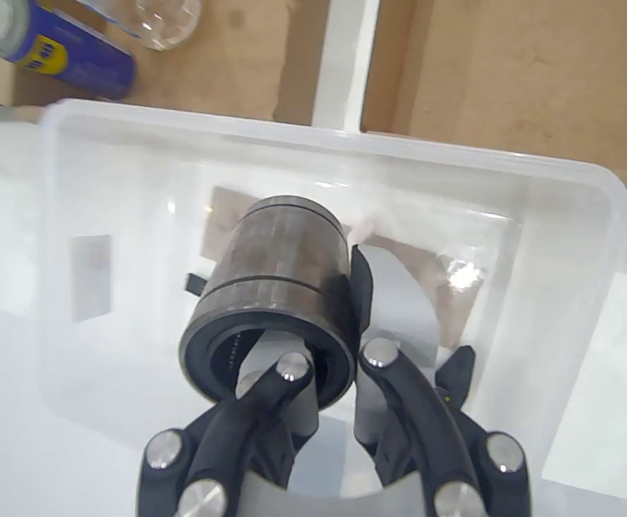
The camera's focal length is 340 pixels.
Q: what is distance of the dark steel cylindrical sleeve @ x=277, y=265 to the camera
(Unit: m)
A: About 0.107 metres.
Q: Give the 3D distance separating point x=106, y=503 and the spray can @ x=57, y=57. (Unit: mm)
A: Approximately 444 millimetres.
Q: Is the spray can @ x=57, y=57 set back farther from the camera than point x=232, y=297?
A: yes
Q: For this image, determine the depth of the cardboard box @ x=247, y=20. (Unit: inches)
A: I'd estimate 10.1 inches.
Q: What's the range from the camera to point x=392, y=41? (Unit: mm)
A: 195 millimetres.
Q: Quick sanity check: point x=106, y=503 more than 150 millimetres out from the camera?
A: yes
